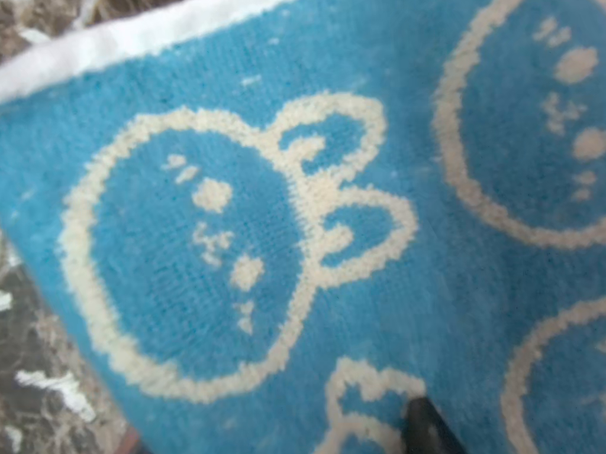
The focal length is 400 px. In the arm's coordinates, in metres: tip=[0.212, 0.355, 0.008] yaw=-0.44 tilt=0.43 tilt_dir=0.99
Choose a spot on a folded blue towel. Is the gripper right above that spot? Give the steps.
Folded blue towel: pixel (360, 209)
Where the gripper would land: (307, 423)
Error right in the image ~ 0.010 m
Error up in the image ~ 0.049 m
Image right, in the arm's axes = (cos(yaw), sin(yaw)) = (cos(-0.44), sin(-0.44)) = (0.905, -0.426)
Image up, in the arm's axes = (-sin(yaw), cos(yaw)) = (0.426, 0.905)
Move = error right * image right + error up * image up = 0.010 * (0.905, -0.426) + 0.049 * (0.426, 0.905) = (0.030, 0.040) m
Goal = tip + move = (0.212, 0.355) + (0.030, 0.040) = (0.242, 0.395) m
Length of the move = sqrt(0.030**2 + 0.040**2) = 0.050 m
Lined up (within 0.02 m)? 0.050 >= 0.02, so no
